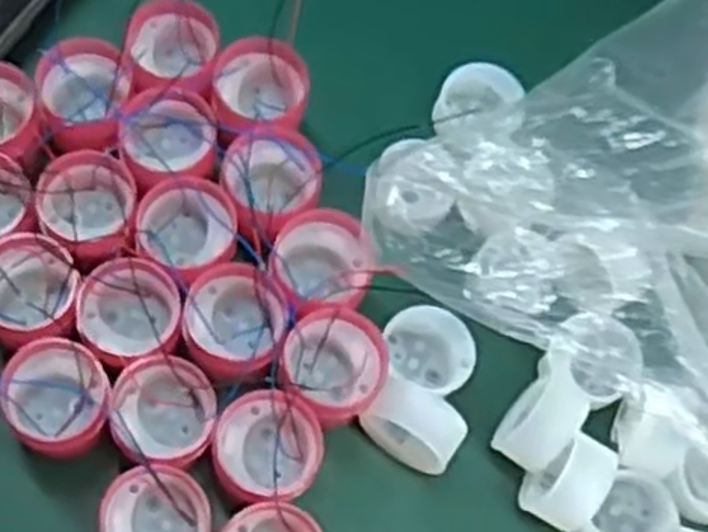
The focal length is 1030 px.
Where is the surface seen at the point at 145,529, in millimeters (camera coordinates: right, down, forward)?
(-57, 73, 275)

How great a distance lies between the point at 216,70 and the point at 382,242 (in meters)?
0.07

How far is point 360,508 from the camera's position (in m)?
0.30

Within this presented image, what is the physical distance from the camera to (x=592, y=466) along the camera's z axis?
0.29 m

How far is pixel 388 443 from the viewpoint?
301mm

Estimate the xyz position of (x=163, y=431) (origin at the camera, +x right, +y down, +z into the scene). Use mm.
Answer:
(-54, 47, 284)

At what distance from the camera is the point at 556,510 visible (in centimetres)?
29.3

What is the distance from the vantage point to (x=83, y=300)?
282 mm

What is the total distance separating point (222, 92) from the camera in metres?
0.32

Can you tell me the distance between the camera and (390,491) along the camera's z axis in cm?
30.0

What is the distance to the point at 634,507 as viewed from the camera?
30.9cm

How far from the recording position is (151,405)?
0.949 feet

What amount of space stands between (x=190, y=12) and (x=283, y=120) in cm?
4.5

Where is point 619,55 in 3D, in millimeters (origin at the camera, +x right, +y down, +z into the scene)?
(74, -60, 315)
